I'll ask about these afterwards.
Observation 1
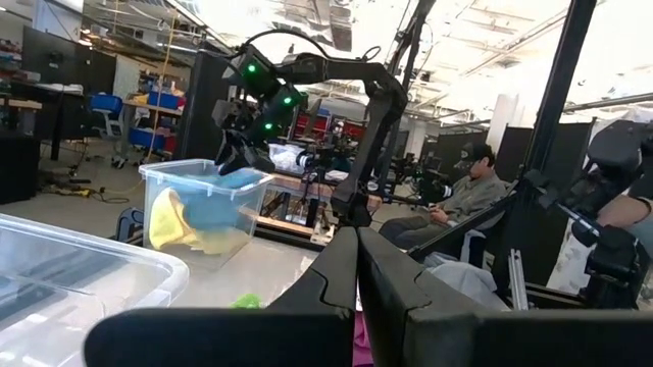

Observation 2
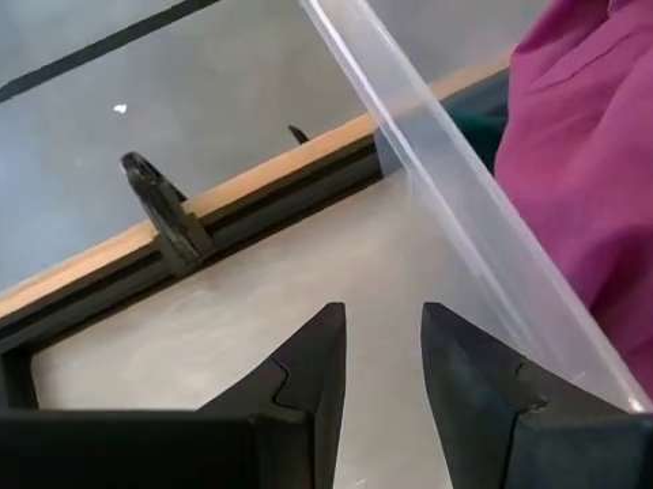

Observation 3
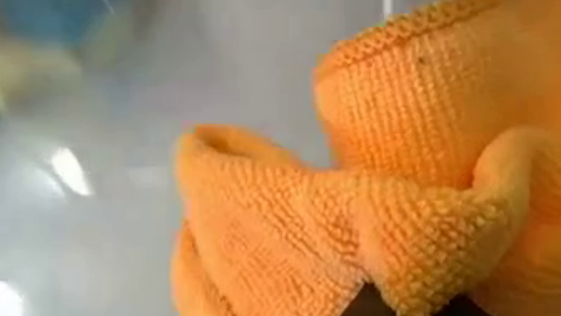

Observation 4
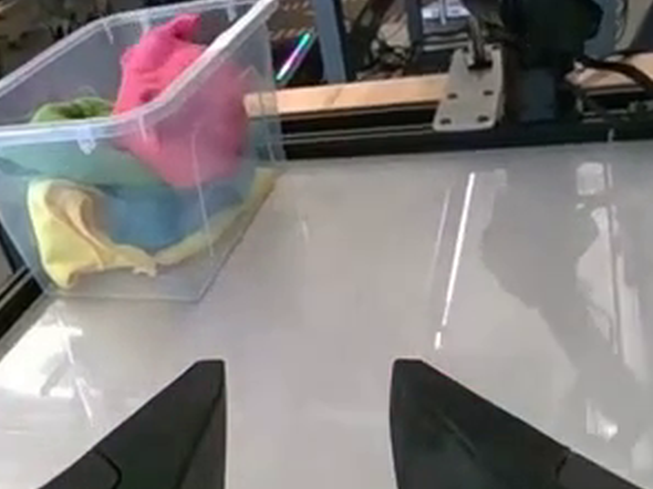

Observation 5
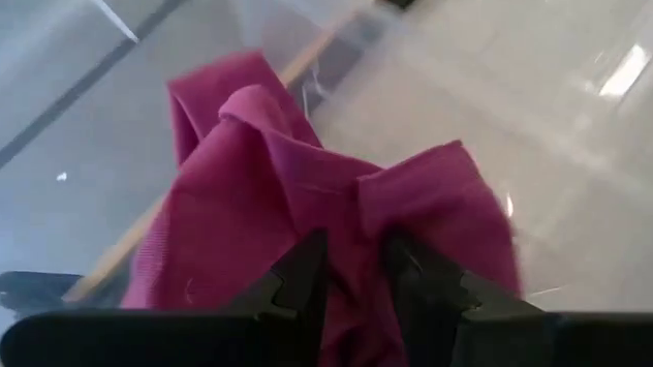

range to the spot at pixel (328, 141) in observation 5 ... 0.25 m
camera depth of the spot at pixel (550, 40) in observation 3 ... 0.12 m
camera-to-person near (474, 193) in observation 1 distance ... 2.29 m
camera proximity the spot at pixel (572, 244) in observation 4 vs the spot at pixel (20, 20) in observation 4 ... the spot at pixel (572, 244) in observation 4
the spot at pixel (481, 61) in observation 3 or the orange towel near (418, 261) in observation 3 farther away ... the spot at pixel (481, 61) in observation 3
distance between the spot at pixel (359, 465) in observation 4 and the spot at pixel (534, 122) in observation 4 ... 0.36 m
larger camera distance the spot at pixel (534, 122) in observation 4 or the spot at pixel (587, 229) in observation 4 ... the spot at pixel (534, 122) in observation 4
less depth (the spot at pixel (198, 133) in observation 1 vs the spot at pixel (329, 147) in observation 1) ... the spot at pixel (329, 147) in observation 1
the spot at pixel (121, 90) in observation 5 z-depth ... 0.30 m
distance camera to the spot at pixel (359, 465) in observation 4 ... 0.36 m
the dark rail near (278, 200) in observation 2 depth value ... 0.26 m
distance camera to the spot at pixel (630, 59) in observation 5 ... 0.24 m
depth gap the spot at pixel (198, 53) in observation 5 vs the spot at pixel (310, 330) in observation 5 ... 0.23 m
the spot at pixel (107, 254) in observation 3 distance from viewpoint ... 0.33 m
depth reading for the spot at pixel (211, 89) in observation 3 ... 0.39 m
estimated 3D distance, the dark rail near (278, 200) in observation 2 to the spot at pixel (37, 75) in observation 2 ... 1.66 m
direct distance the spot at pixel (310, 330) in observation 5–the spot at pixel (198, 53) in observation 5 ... 0.30 m
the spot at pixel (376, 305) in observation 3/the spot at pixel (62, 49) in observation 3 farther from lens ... the spot at pixel (62, 49) in observation 3
